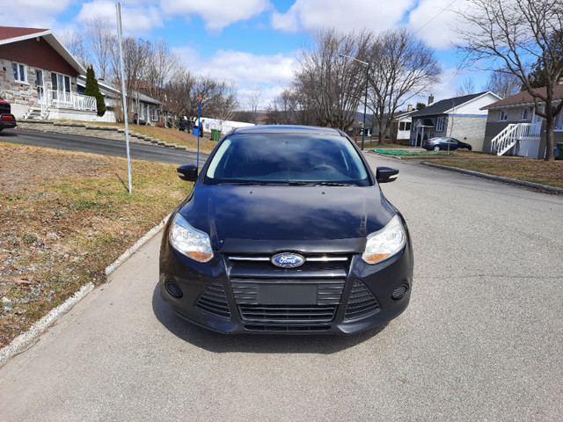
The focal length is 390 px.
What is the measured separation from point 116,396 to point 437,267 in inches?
141

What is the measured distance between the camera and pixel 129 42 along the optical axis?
35.1m

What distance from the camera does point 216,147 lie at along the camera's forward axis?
14.0ft

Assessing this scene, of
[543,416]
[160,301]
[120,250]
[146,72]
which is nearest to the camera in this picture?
[543,416]

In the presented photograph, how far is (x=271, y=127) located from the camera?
4867 mm

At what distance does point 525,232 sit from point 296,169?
4334 millimetres

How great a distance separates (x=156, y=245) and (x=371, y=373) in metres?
3.68

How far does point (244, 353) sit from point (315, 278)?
81 centimetres

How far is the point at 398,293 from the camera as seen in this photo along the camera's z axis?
280 centimetres

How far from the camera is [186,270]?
2.70m

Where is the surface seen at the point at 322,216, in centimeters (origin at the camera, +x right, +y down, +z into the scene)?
(30, 4, 292)

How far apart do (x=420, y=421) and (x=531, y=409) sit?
67 cm

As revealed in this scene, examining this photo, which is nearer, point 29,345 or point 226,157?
point 29,345

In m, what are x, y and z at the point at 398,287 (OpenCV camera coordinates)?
(0.83, 0.54, 2.79)

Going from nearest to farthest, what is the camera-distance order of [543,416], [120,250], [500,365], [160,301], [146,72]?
1. [543,416]
2. [500,365]
3. [160,301]
4. [120,250]
5. [146,72]

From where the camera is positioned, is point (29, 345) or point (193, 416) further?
point (29, 345)

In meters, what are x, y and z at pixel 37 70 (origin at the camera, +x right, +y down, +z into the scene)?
(-16.37, -9.41, 26.44)

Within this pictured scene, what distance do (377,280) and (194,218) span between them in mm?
1399

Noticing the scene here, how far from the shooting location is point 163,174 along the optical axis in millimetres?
10688

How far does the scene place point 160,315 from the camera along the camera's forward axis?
3389mm

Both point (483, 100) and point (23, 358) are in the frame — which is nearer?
point (23, 358)

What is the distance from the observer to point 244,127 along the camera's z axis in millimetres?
4691

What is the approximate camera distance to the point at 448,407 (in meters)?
2.28
